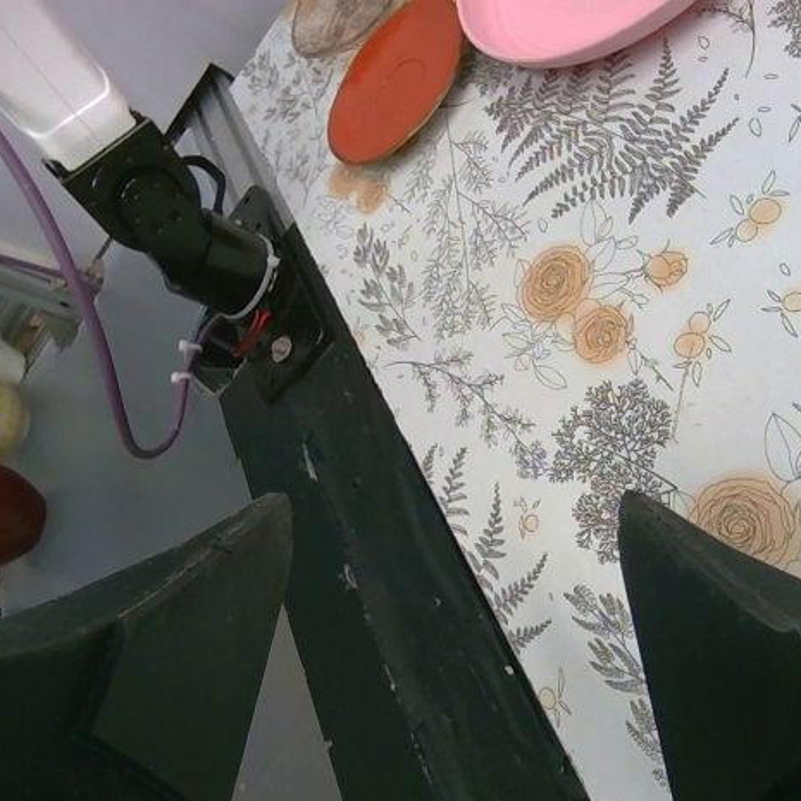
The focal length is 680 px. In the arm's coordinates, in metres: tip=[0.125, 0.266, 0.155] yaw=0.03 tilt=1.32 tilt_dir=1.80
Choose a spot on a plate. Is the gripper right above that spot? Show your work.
Plate: pixel (526, 33)
Spot straight below the gripper: (694, 580)
Error right in the picture: about -0.049 m
Error up in the picture: about 0.304 m
Picture right, in the arm's axes = (cos(yaw), sin(yaw)) = (cos(0.03), sin(0.03)) = (1.000, 0.030)
Picture up, in the arm's axes = (-sin(yaw), cos(yaw)) = (-0.030, 1.000)
Move = error right * picture right + error up * picture up = -0.049 * (1.000, 0.030) + 0.304 * (-0.030, 1.000) = (-0.058, 0.303) m
New position = tip + move = (0.125, 0.266) + (-0.058, 0.303) = (0.067, 0.569) m
Length of the move = sqrt((-0.058)^2 + 0.303^2) = 0.309 m
Lined up (within 0.02 m)? 0.309 >= 0.02, so no
